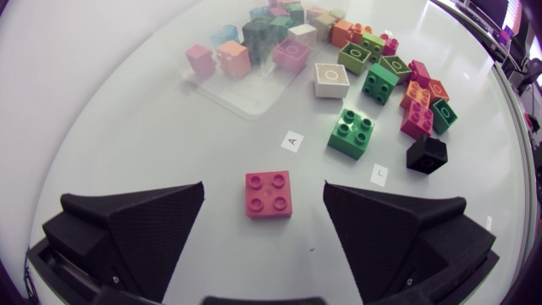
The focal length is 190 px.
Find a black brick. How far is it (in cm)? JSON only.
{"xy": [427, 152], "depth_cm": 11.4}
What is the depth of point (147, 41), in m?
0.321
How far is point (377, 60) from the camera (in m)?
0.204
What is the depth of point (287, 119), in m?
0.181
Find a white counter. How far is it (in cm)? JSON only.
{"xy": [152, 145], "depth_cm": 18.3}
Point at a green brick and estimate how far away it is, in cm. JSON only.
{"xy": [353, 134], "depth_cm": 14.4}
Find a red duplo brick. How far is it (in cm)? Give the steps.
Position in the image: (268, 194)
Opposite edges: (244, 195), (290, 193)
Size in pixels = √((290 - 244)² + (195 - 193)²) = 46 px
Real size ≈ 3.2 cm
Distance from the camera = focal length · real size / size in pixels = 190 · 3.2 / 46 = 13.2 cm
